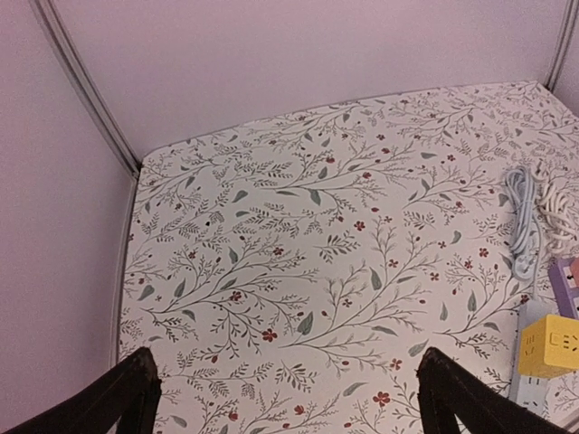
[INFO] sideways move to the yellow plug at pixel (537, 338): right by 0.279 meters
[INFO] the yellow plug at pixel (537, 338) axial distance ahead of gripper: 0.103 meters
[INFO] the yellow plug at pixel (537, 338) up/down offset (gripper frame): down by 0.144 meters
